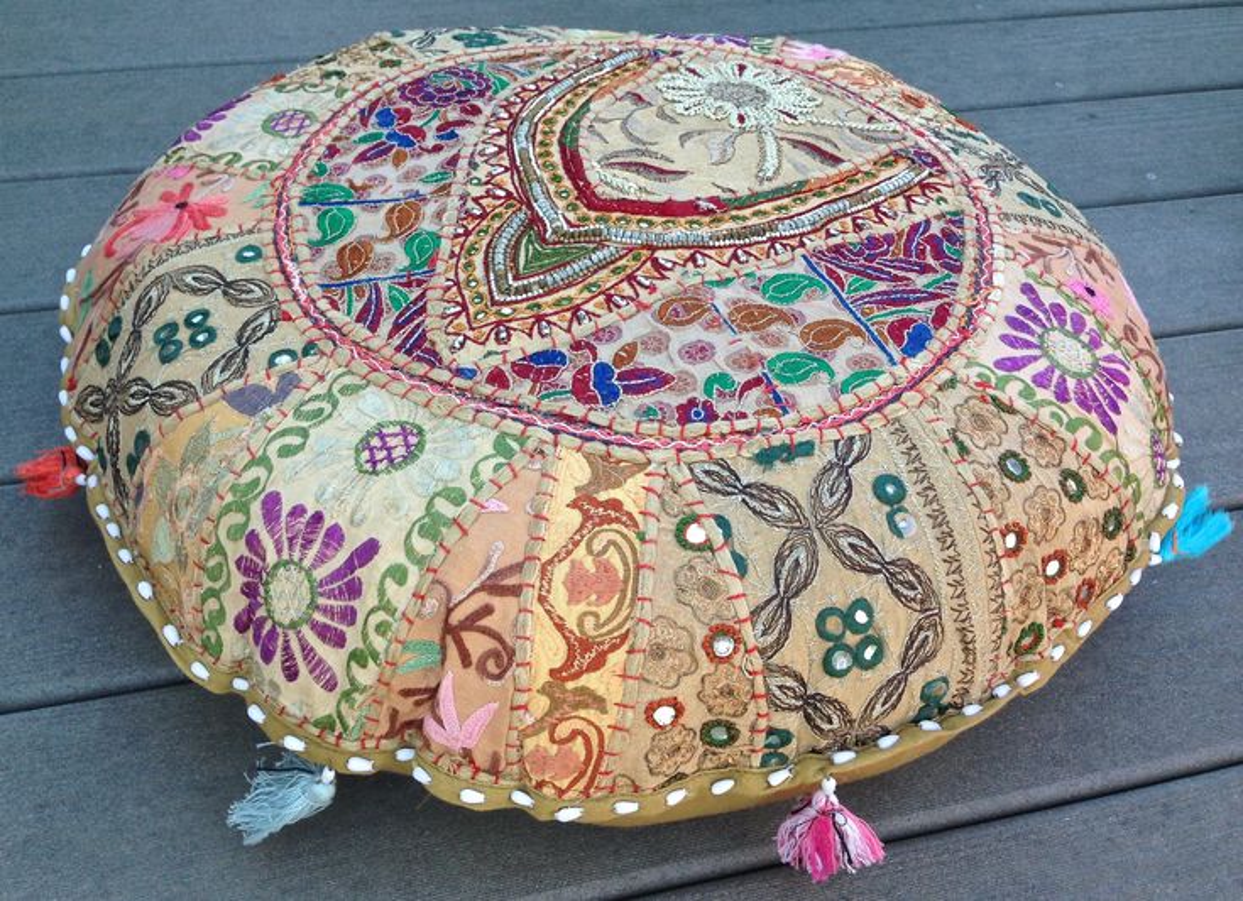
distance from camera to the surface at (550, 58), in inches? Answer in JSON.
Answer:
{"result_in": 45.5}
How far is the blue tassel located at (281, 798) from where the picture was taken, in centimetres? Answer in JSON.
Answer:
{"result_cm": 93.8}
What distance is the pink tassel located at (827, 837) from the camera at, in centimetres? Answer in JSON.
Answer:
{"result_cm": 94.0}
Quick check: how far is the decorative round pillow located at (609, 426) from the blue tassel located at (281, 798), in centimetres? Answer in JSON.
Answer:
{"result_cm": 22.7}
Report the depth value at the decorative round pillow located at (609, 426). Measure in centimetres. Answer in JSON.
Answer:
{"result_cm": 91.8}
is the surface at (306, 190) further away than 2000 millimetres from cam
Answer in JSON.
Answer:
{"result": false}
